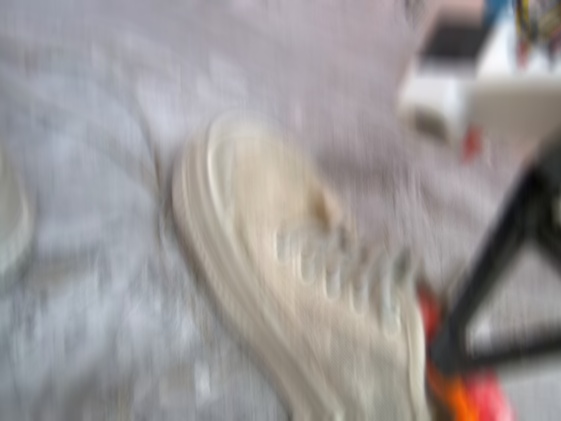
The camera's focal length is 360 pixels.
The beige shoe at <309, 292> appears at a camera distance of 16.1cm.
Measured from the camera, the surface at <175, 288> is 19.8cm away.
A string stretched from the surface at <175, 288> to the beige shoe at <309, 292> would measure 7.9cm.
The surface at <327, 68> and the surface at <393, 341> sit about 32.4cm from each other.
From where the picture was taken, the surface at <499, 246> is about 12.4cm away.
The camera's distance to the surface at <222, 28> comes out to 35.9cm.
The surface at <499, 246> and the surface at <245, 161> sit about 13.5cm from each other.
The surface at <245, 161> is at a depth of 20.8cm.
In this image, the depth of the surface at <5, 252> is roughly 16.0cm.
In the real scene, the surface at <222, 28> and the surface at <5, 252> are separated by 27.0cm, point to point.
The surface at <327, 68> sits 39.9cm from the camera.
